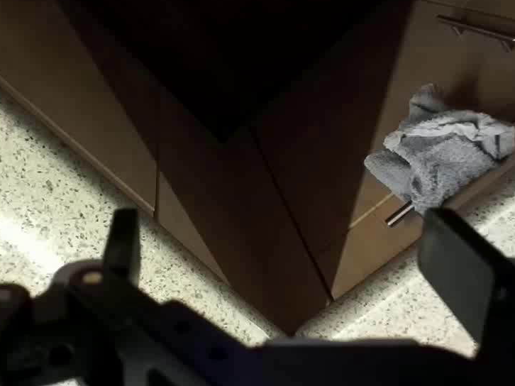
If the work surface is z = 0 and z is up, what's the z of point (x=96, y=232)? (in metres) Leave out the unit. 0.000
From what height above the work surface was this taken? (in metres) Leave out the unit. 0.431
